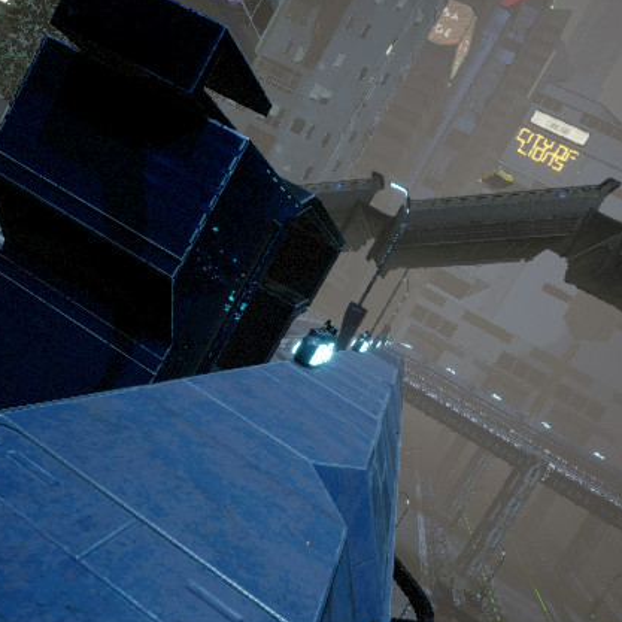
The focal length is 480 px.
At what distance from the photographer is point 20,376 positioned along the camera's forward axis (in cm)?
388

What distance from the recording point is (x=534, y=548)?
57.8m

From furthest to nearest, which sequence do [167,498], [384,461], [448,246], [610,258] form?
[448,246], [610,258], [384,461], [167,498]

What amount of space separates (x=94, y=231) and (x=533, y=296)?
82238mm

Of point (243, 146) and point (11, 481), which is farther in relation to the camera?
point (243, 146)

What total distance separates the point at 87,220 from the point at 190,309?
92 cm

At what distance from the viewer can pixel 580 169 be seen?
7637 cm

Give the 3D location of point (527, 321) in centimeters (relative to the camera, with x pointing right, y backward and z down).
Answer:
(3480, -7653, 184)

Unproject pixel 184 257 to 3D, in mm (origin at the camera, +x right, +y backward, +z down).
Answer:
(-827, -3136, -343)

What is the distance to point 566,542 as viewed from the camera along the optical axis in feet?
236

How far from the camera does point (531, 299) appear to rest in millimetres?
76646

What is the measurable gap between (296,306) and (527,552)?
210 ft

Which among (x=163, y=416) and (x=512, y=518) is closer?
(x=163, y=416)

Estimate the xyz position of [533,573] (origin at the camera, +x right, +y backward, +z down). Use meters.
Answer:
(24.21, -50.84, 28.69)

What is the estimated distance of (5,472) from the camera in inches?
50.8

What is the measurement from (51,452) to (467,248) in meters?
17.3

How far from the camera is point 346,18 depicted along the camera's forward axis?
39292 mm

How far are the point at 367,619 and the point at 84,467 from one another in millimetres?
2185

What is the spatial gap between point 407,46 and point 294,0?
35.4ft

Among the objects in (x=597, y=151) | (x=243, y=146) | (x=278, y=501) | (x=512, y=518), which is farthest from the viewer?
(x=597, y=151)

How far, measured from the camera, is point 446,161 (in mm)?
75569

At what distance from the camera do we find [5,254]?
397cm

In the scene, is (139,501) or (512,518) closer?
(139,501)
